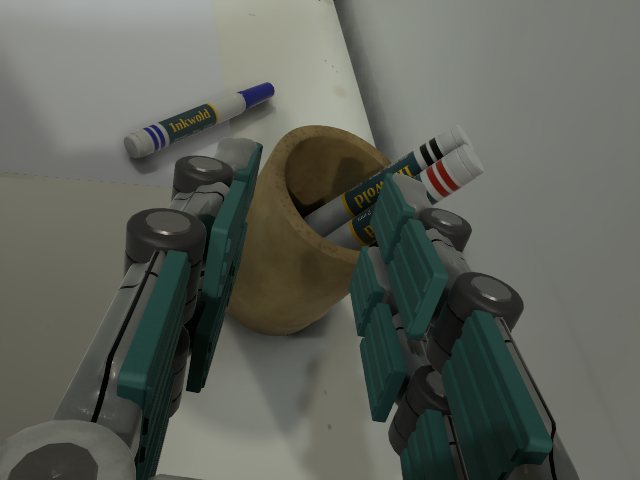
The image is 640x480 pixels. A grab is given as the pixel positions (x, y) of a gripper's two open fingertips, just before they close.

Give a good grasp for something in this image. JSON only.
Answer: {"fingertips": [[191, 102], [223, 139]]}

